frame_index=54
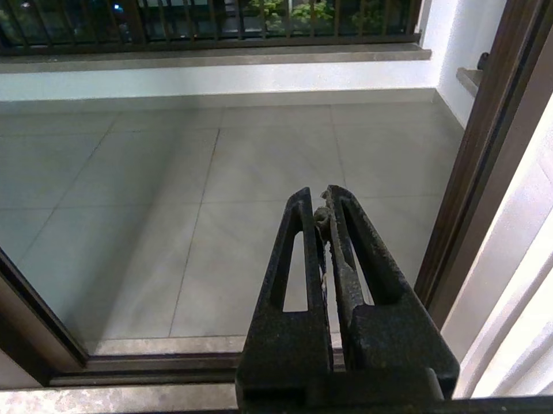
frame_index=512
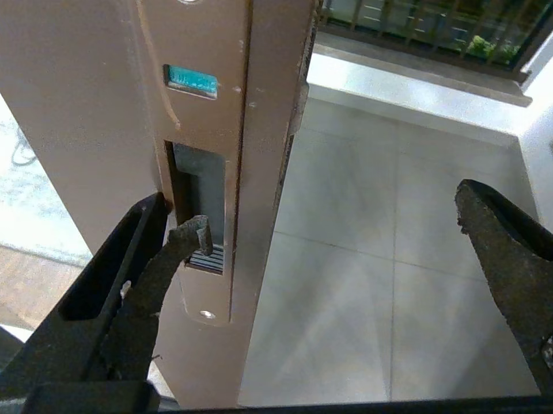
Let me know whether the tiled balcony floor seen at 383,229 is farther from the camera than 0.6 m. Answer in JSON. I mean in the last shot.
{"result": true}

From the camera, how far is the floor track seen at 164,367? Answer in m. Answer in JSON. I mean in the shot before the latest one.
{"result_m": 0.96}

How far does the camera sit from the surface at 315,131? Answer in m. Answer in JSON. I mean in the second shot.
{"result_m": 1.53}

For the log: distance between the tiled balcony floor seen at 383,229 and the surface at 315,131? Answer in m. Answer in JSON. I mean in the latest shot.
{"result_m": 0.50}

